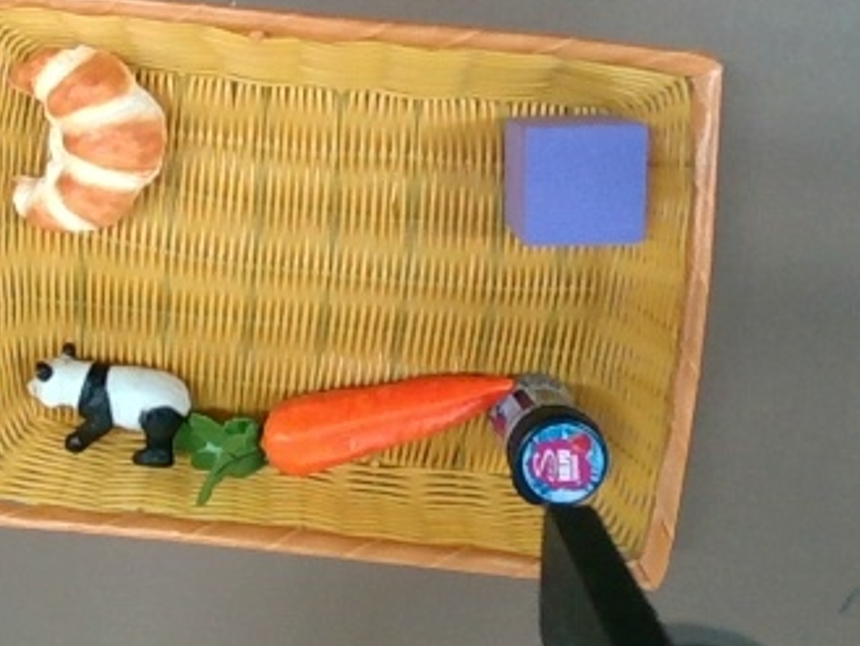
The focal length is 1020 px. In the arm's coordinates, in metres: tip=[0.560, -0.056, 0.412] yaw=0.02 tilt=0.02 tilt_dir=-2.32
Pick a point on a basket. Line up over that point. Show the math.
Basket: pixel (317, 241)
Spot straight below the gripper: (300, 215)
Gap right in the image ≈ 0.009 m
Gap up in the image ≈ -0.015 m
Image right, in the arm's axes = (cos(yaw), sin(yaw)) = (cos(0.02), sin(0.02)) = (1.000, 0.020)
Image up, in the arm's axes = (-sin(yaw), cos(yaw)) = (-0.020, 1.000)
Move = gap right × image right + gap up × image up = 0.009 × (1.000, 0.020) + (-0.015) × (-0.020, 1.000) = (0.009, -0.015) m
Goal = tip + move = (0.560, -0.056) + (0.009, -0.015) = (0.569, -0.071) m
Distance to move = √(0.009² + (-0.015)²) = 0.017 m
Lined up before moving (within 0.02 m)? 0.017 < 0.02, so yes
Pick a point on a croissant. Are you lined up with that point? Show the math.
Croissant: pixel (103, 116)
Spot straight below the gripper: (300, 215)
Gap right in the image ≈ -0.099 m
Gap up in the image ≈ 0.060 m
Image right, in the arm's axes = (cos(yaw), sin(yaw)) = (cos(0.02), sin(0.02)) = (1.000, 0.020)
Image up, in the arm's axes = (-sin(yaw), cos(yaw)) = (-0.020, 1.000)
Move = gap right × image right + gap up × image up = -0.099 × (1.000, 0.020) + 0.060 × (-0.020, 1.000) = (-0.100, 0.058) m
Goal = tip + move = (0.560, -0.056) + (-0.100, 0.058) = (0.460, 0.002) m
Distance to move = √((-0.100)² + 0.058²) = 0.116 m
Lined up (within 0.02 m)? 0.116 ≥ 0.02, so no
